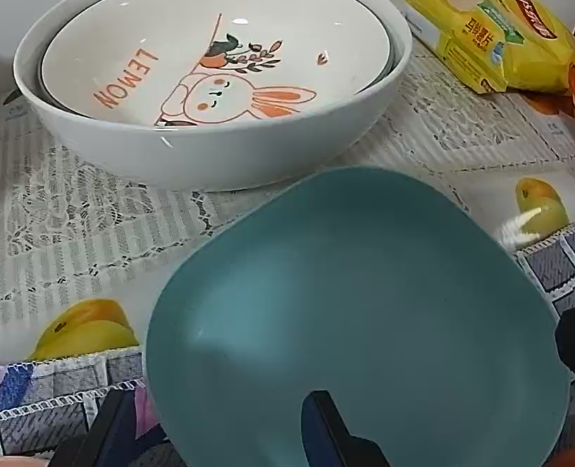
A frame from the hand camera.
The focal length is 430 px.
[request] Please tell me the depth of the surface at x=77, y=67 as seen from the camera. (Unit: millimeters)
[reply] around 209 mm
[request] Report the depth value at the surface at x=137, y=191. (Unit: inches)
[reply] around 8.3 in
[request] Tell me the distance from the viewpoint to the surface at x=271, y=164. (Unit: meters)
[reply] around 0.168 m
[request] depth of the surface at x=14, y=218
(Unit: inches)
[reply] around 7.6 in
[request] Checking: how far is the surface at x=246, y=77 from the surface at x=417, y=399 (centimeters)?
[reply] around 19.7 cm
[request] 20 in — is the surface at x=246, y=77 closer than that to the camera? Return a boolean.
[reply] true
